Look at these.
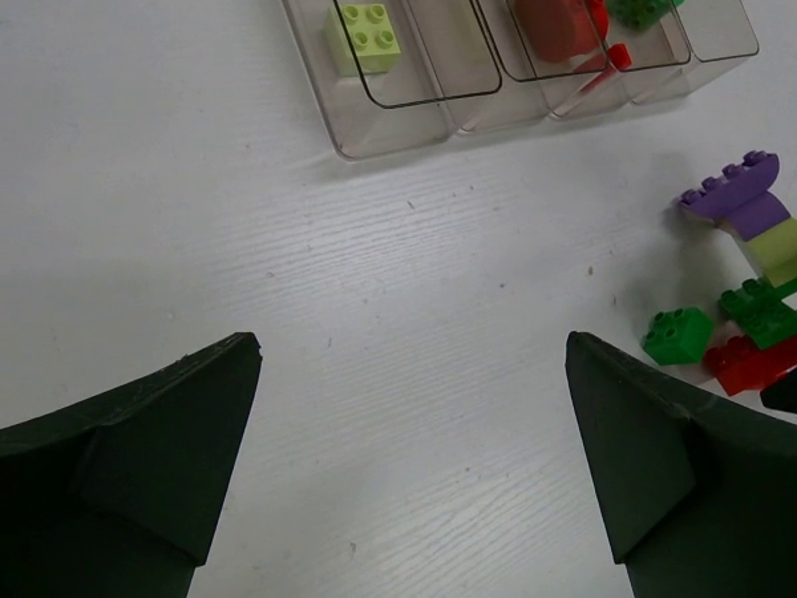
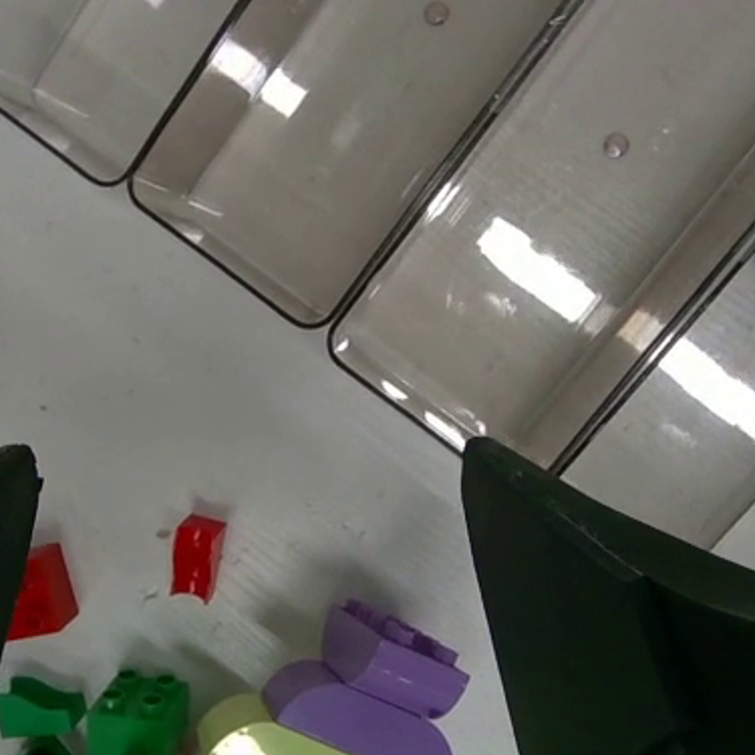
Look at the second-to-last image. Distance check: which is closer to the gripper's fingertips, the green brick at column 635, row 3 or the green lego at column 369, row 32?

green lego

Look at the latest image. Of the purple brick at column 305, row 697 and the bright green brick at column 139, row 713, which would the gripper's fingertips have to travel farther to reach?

bright green brick

